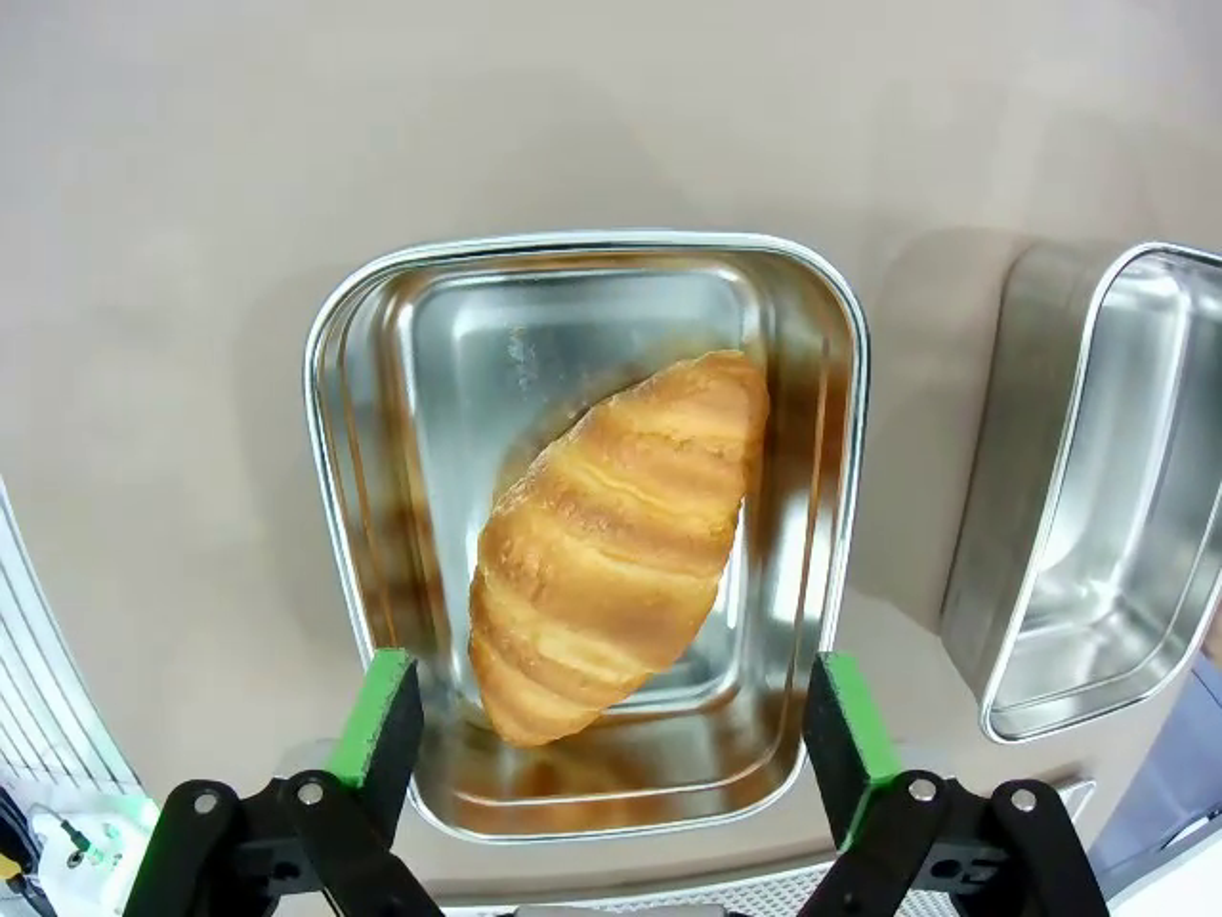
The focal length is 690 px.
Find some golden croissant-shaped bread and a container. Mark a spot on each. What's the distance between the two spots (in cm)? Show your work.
Golden croissant-shaped bread: pixel (604, 549), depth: about 17.9 cm
Container: pixel (455, 354), depth: about 19.5 cm
Gap across the image: about 6.9 cm
Depth gap = 19.5 - 17.9 = 1.6 cm
Distance = sqrt(gap across the image^2 + depth gap^2) = sqrt(6.9^2 + 1.6^2) = 7.1 cm
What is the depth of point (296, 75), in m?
0.16
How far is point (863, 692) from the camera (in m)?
0.12
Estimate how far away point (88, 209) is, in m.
0.16
